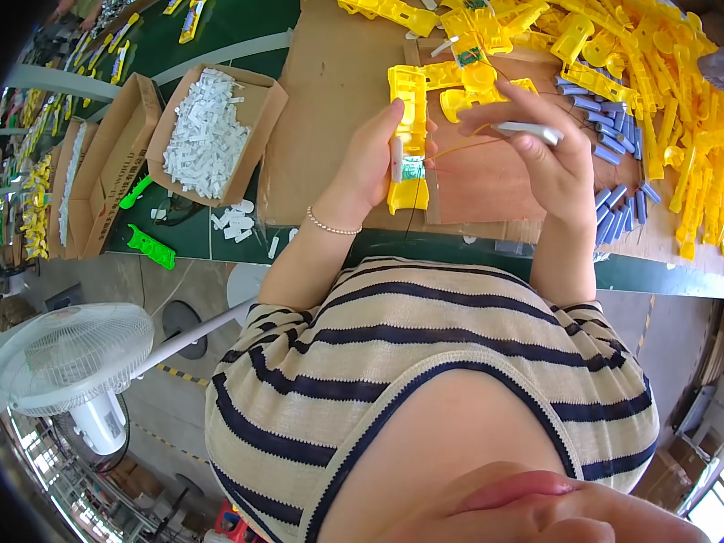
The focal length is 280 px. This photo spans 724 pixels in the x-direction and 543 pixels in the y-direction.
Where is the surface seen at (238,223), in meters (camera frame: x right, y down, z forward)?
(-0.215, -0.083, 0.443)

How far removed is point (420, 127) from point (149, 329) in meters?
0.490

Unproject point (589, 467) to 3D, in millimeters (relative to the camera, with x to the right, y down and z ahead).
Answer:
(160, 144, 109)

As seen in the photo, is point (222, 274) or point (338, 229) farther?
point (222, 274)

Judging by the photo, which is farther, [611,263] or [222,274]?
[222,274]

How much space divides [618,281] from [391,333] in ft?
1.682

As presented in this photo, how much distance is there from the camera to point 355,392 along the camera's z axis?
0.184 metres

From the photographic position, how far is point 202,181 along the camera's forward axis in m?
0.389

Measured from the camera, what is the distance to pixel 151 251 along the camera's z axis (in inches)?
18.56

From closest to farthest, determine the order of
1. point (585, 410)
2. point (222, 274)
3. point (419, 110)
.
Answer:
point (585, 410), point (419, 110), point (222, 274)

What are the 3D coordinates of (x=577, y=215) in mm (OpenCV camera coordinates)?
(176, -47, 175)

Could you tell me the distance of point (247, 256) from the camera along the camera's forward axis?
460 millimetres

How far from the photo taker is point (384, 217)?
1.353ft

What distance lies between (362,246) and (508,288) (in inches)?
9.40

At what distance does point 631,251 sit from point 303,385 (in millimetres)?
603

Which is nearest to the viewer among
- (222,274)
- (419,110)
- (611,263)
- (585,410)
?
(585,410)

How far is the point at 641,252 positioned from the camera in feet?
1.132

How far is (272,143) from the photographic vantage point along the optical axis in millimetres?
405

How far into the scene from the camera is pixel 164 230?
1.543 ft

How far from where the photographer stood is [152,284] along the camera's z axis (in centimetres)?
120.3

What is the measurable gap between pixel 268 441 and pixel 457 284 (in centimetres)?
21.4

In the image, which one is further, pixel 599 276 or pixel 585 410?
pixel 599 276

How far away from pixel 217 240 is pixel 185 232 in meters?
0.087
